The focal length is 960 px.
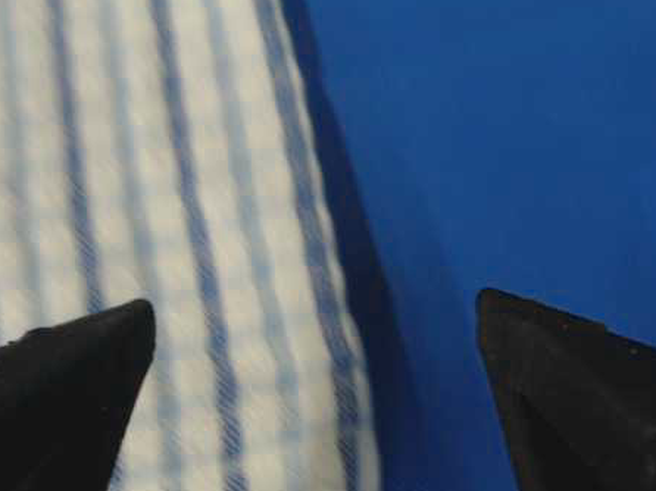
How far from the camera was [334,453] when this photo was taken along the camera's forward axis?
199 millimetres

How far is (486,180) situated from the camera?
8.33 inches

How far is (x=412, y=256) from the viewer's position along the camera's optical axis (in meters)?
0.210

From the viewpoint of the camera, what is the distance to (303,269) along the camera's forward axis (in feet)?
0.696

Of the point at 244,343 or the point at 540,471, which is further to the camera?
the point at 244,343

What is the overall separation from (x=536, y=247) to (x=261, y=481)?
0.077 metres

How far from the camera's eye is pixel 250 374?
0.206m

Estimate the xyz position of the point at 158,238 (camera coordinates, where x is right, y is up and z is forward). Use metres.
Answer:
(-0.039, 0.002, 0.218)

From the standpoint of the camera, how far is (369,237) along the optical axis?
0.700 ft

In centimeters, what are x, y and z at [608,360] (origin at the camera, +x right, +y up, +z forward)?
(3.2, -1.3, 10.8)

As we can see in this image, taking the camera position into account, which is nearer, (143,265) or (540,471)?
(540,471)

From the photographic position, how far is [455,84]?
0.722 feet

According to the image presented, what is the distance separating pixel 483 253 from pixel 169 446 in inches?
3.13

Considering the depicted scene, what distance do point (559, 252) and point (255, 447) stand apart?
0.077 metres

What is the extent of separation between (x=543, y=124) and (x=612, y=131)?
0.015 metres

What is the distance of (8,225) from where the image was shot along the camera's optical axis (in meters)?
0.225

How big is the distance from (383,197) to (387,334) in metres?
0.031

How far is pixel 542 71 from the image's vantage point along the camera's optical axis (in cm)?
21.7

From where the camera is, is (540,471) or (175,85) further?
(175,85)

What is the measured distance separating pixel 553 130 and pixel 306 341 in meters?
0.072

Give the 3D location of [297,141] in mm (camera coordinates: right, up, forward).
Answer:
(-7, 24, 223)
